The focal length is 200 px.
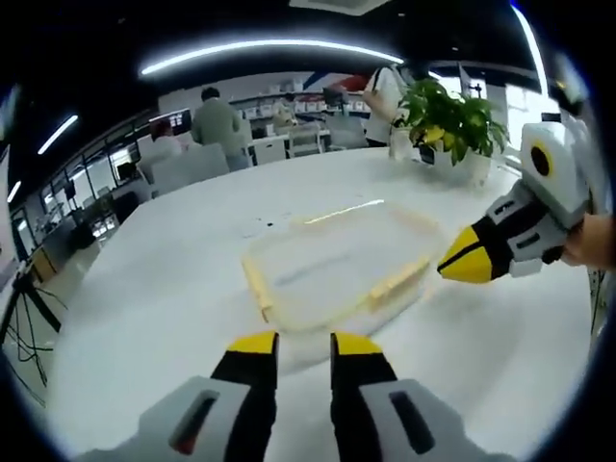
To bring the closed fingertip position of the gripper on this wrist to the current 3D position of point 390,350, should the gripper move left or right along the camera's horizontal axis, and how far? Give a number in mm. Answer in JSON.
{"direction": "right", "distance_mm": 76}

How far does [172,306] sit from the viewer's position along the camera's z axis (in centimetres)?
20.8

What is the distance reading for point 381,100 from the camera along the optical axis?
1.063 metres

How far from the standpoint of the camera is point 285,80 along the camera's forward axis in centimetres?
447.5

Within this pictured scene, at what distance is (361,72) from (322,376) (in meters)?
7.080

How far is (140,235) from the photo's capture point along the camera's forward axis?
416 mm

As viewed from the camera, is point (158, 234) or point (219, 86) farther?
point (219, 86)

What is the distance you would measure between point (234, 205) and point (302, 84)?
6108mm

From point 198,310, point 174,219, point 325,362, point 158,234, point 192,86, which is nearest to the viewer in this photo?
point 325,362

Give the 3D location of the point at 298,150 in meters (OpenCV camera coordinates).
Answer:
(-0.087, -1.315, 2.836)

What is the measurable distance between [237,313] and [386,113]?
4.721 ft

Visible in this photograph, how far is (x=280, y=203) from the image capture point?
440 mm

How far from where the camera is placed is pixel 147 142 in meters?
3.669

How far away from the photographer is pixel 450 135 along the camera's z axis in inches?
14.93

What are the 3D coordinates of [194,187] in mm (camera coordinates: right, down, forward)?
(-458, -215, 740)

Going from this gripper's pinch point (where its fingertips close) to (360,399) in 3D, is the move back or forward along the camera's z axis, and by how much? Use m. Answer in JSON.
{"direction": "back", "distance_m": 0.075}

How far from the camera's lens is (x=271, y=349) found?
0.088 m

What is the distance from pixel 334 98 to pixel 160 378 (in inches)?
184.58

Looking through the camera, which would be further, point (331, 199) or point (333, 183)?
point (333, 183)

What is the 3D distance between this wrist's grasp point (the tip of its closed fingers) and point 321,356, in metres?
0.057

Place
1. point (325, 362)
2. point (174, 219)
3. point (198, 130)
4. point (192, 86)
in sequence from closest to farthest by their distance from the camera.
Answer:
point (325, 362) → point (174, 219) → point (198, 130) → point (192, 86)

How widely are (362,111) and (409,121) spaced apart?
5.458 m

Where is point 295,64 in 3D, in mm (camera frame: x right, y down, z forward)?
(-251, -5054, 4245)

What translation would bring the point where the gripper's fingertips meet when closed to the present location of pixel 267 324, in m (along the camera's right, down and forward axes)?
(-0.034, 0.034, 0.060)

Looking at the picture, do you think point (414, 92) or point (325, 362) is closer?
point (325, 362)

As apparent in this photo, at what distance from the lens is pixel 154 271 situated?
27.3 centimetres

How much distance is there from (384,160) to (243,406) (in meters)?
0.860
